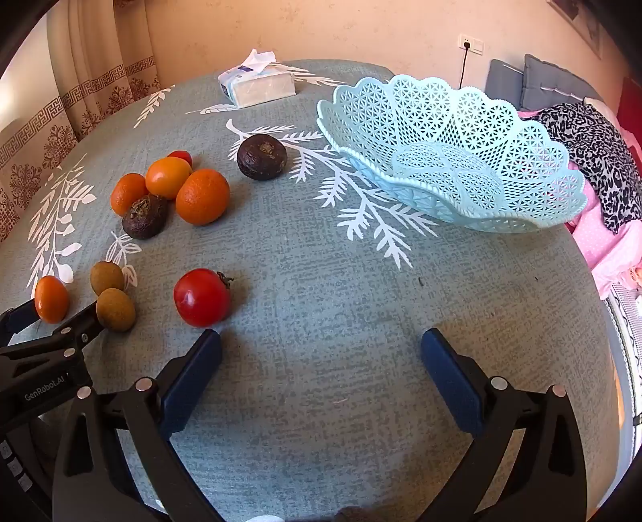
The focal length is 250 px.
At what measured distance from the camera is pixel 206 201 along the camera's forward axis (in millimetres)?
141

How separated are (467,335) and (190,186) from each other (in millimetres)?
183

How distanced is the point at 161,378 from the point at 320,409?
0.211 ft

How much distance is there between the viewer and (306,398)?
3.69 inches

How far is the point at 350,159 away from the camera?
119 millimetres

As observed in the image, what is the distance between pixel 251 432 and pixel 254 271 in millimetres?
84

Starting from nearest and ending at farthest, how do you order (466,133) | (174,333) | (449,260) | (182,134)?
(174,333)
(449,260)
(466,133)
(182,134)

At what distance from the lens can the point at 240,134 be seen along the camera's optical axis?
233 mm

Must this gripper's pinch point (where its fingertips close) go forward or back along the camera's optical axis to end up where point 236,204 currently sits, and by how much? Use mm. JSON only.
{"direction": "forward", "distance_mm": 40}

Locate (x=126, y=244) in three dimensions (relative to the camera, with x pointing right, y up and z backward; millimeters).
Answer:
(-152, 15, -152)

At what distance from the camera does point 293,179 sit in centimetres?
18.3

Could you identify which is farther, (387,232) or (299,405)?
(387,232)

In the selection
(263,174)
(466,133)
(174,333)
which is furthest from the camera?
(466,133)

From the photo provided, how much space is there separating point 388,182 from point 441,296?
6.7cm

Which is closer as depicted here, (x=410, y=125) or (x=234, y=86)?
(x=410, y=125)

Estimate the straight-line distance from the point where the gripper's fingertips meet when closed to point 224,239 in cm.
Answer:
8.2

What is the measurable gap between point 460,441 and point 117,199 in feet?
0.91

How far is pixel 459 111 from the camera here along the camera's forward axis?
0.634 feet

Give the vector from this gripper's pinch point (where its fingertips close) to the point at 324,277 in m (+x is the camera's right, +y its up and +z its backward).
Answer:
(0.002, 0.029, -0.002)

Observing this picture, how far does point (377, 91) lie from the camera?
7.68 inches

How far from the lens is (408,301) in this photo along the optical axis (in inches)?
4.78

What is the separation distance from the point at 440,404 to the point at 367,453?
0.04 metres

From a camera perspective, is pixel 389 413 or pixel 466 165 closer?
pixel 389 413

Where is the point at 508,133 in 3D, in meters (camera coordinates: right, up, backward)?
(0.191, 0.130, -0.166)

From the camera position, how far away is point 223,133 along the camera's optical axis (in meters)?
0.24

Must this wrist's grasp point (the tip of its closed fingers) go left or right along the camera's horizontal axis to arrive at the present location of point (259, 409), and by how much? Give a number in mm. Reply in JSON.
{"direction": "left", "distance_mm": 26}

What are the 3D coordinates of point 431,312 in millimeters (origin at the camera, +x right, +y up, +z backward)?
(59, -25, -117)
